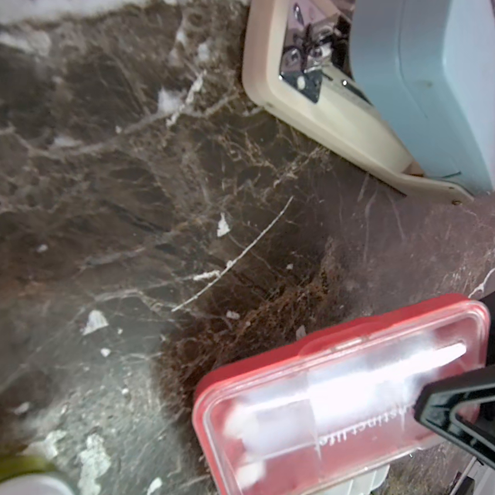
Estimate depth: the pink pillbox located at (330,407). 0.148 m
